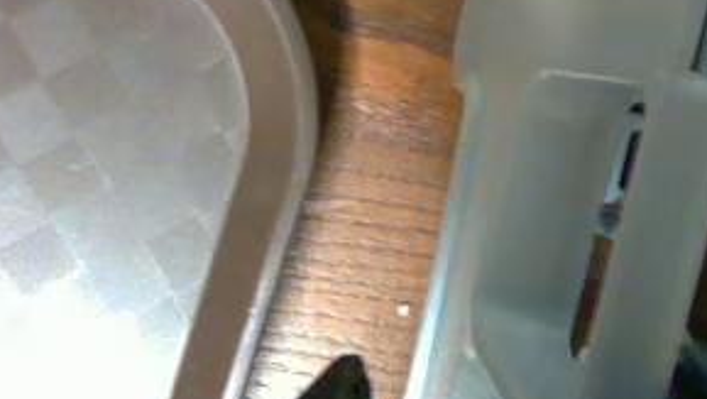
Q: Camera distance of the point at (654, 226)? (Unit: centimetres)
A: 6.9 centimetres
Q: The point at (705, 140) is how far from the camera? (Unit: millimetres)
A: 66 millimetres
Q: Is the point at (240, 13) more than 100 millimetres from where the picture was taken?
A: yes
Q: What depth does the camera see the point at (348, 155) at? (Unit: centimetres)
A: 17.0 centimetres
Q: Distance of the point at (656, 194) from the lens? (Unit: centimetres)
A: 6.9 centimetres
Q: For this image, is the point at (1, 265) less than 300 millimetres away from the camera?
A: yes
